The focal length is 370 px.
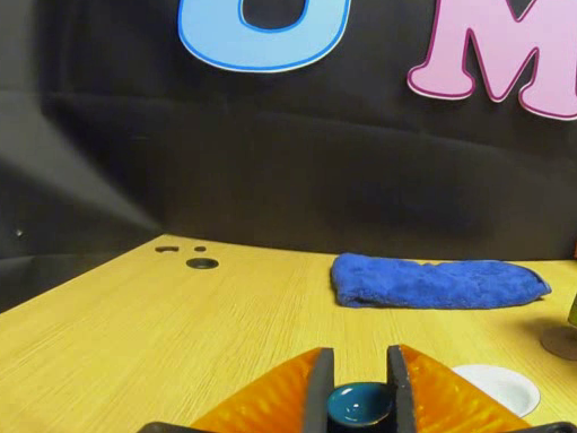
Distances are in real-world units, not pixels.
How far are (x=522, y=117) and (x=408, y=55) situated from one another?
0.817 feet

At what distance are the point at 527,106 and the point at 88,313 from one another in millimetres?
763

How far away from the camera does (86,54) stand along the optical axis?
0.553 m

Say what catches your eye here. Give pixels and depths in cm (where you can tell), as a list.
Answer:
- white teacup (500,388): 21.5 cm
- wooden table (148,336): 34.4 cm
- brown coaster (575,344): 30.8 cm
- dark teal teacup lid (359,406)
- blue towel (436,282): 49.4 cm

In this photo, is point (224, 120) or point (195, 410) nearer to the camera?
point (195, 410)

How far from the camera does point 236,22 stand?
0.516 metres

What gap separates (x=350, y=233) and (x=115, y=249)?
0.483 metres

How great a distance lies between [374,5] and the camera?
49.4cm

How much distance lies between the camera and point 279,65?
541mm

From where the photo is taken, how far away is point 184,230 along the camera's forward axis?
696mm

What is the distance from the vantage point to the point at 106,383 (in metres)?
0.249

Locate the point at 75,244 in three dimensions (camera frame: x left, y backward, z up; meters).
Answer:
(0.453, -0.665, -0.075)

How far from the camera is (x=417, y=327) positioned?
41.1cm

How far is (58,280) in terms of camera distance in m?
0.584

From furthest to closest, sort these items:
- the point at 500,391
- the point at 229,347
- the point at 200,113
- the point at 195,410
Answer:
the point at 200,113
the point at 229,347
the point at 195,410
the point at 500,391

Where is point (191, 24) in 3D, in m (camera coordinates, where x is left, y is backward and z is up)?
(0.182, -0.521, 0.359)

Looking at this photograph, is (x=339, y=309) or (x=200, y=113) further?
(x=200, y=113)

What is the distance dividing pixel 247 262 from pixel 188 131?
28.0cm
